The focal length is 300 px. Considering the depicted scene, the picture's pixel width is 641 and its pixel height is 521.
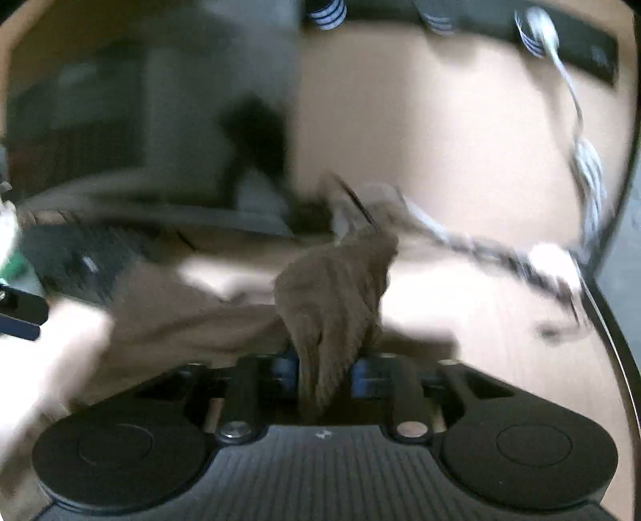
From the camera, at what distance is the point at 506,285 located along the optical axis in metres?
0.318

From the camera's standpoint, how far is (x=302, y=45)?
0.997 ft

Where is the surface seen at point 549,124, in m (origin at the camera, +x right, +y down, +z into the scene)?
(0.288, -0.189, 0.263)

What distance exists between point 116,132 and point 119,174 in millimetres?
45

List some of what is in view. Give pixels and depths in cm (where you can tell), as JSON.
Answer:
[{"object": "desk", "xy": [440, 120], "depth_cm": 31.6}, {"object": "power strip", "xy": [581, 51]}]

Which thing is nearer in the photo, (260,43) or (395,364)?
(395,364)

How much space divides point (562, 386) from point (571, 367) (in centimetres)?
3.3

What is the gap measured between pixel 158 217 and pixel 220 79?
147 millimetres

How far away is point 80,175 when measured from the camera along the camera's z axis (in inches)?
10.14

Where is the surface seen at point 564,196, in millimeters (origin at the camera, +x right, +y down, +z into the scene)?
(333, -106, 304)

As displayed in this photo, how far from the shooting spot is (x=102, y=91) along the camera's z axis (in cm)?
19.6

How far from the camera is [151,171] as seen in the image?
232 mm

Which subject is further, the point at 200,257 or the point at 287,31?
the point at 200,257

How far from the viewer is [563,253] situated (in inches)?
11.33

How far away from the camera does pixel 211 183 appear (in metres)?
0.223

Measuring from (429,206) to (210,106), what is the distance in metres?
0.302

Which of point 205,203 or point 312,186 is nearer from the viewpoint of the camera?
point 205,203

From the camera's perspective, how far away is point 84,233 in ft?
1.052
